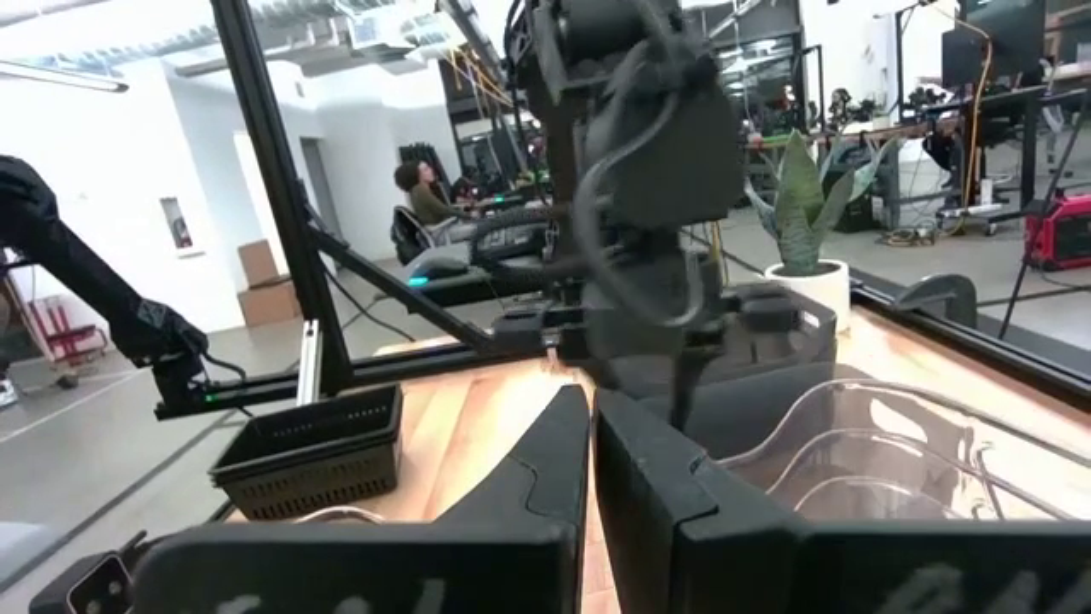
Tell me how wide the basket at pixel (x=309, y=459) is. In centimetres, please. Roughly is fine. Format: JSON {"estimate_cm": 16}
